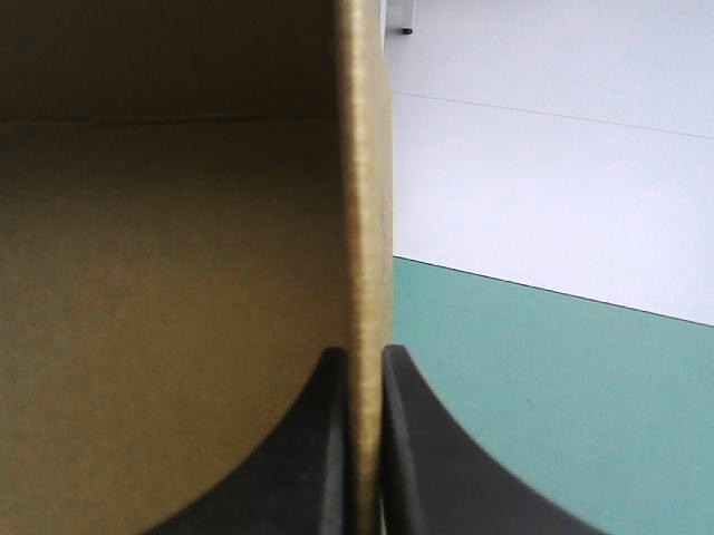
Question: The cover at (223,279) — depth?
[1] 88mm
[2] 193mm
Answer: [2]

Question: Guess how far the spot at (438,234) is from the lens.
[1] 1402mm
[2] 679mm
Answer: [2]

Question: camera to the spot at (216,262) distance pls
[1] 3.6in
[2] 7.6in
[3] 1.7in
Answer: [2]

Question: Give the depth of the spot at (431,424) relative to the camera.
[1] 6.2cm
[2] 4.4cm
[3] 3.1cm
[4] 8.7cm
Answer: [4]

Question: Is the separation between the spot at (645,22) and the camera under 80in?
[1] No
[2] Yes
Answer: [2]

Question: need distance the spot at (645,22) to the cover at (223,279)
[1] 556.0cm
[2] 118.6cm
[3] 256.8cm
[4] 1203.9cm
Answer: [2]

